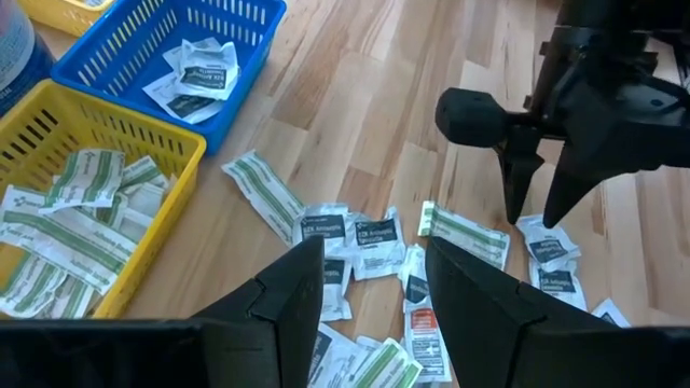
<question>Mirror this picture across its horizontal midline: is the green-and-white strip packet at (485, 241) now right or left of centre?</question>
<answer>right</answer>
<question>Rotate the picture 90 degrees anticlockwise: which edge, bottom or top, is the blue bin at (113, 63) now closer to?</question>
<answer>bottom</answer>
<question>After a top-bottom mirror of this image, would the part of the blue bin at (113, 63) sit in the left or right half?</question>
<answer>left</answer>
